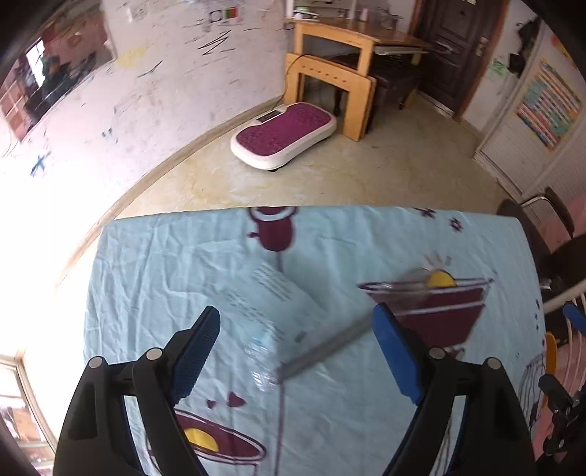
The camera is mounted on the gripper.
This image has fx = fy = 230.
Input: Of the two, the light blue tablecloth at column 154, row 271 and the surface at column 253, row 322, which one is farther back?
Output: That's the light blue tablecloth at column 154, row 271.
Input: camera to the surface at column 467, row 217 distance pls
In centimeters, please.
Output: 21.4 centimeters from the camera.
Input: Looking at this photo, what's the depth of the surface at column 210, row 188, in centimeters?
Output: I'd estimate 113.4 centimeters.
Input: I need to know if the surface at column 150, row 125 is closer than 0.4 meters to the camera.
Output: no
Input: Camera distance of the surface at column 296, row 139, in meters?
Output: Approximately 1.137 meters.
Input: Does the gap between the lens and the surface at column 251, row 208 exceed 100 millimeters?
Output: yes
